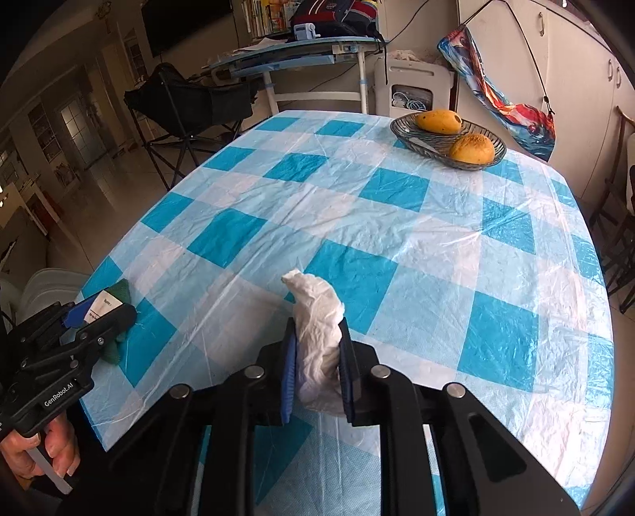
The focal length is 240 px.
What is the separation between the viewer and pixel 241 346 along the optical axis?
0.131 metres

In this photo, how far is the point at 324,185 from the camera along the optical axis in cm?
21.5

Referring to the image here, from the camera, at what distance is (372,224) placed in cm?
17.8

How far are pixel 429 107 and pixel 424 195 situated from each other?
1007 millimetres

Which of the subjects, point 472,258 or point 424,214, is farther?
point 424,214

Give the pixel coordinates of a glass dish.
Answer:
(405, 135)

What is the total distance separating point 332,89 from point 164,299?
56.73 inches

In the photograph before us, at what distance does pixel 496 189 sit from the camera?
18.7 centimetres

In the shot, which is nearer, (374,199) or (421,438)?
(421,438)

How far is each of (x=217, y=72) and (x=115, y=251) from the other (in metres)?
1.468

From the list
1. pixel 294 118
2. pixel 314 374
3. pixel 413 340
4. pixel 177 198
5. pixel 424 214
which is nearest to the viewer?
pixel 314 374

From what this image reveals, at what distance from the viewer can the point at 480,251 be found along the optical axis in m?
0.148

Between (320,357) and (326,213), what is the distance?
4.93 inches

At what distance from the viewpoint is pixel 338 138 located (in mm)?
275

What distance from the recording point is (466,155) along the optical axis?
7.75 inches

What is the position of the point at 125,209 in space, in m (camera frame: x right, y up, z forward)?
(-1.402, 0.418, 1.339)

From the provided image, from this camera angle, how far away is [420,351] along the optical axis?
116 mm

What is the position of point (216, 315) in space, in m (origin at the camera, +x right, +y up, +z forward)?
(-0.064, -0.032, 0.145)

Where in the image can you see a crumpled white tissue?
[318, 318]
